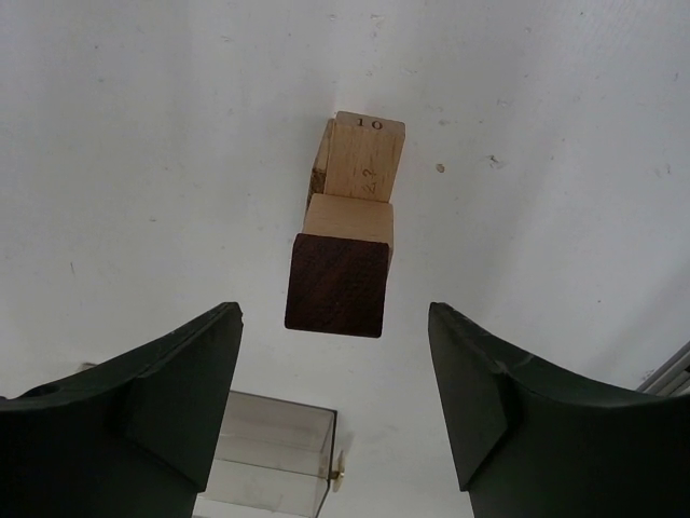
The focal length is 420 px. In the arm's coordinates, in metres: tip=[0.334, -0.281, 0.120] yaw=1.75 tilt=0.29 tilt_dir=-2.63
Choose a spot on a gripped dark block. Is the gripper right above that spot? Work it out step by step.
Gripped dark block: pixel (336, 291)
Where the gripper would land: (331, 310)
Error right in the image: about 0.003 m
Error up in the image: about 0.017 m
Image right, in the arm's axes = (cos(yaw), sin(yaw)) = (cos(1.75), sin(1.75)) = (-0.178, 0.984)
Image up, in the arm's axes = (-sin(yaw), cos(yaw)) = (-0.984, -0.178)
Move = error right * image right + error up * image up = 0.003 * (-0.178, 0.984) + 0.017 * (-0.984, -0.178) = (-0.017, 0.000) m
Goal = tip + move = (0.334, -0.281) + (-0.017, 0.000) = (0.317, -0.281) m
Length of the move = sqrt((-0.017)^2 + 0.000^2) = 0.017 m
Lined up (within 0.02 m)? 0.017 < 0.02, so yes
